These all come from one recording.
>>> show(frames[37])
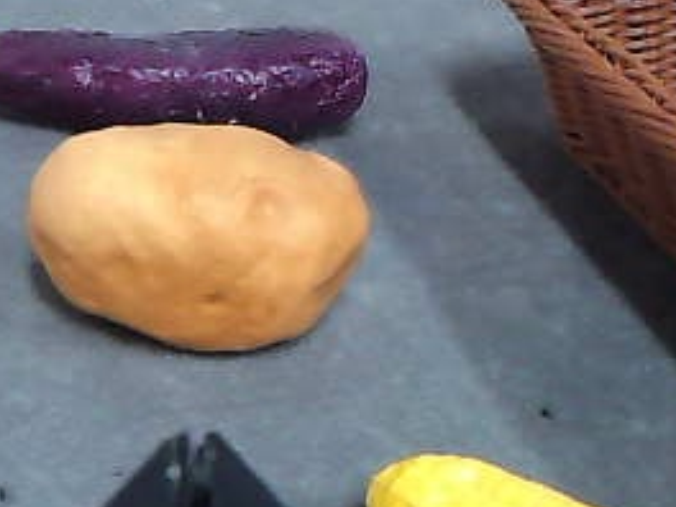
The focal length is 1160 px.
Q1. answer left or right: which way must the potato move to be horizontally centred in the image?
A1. right

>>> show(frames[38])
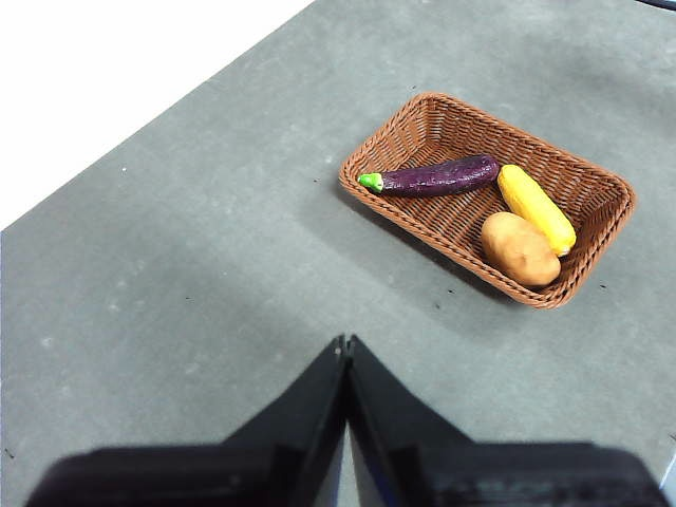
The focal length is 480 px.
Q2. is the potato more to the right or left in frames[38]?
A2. right

